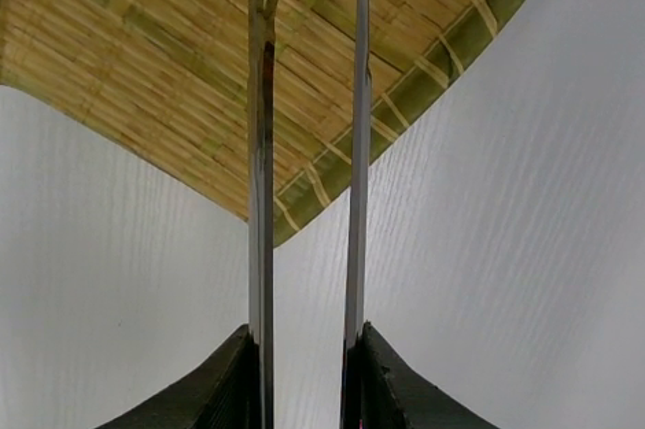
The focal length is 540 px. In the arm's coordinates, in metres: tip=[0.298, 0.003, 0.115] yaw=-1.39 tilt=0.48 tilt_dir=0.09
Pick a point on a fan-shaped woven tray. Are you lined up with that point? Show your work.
Fan-shaped woven tray: pixel (115, 22)
Going straight down, the gripper lands at: (298, 240)
Error right in the picture ≈ -0.064 m
Error up in the picture ≈ 0.079 m
Picture right, in the arm's axes = (cos(yaw), sin(yaw)) = (cos(-1.39), sin(-1.39)) = (0.180, -0.984)
Picture up, in the arm's axes = (-sin(yaw), cos(yaw)) = (0.984, 0.180)
Move = error right × picture right + error up × picture up = -0.064 × (0.180, -0.984) + 0.079 × (0.984, 0.180) = (0.066, 0.077) m
Target = tip + move = (0.298, 0.003) + (0.066, 0.077) = (0.364, 0.080) m
Length of the move = √(0.066² + 0.077²) = 0.101 m
Lined up (within 0.02 m)? 0.101 ≥ 0.02, so no
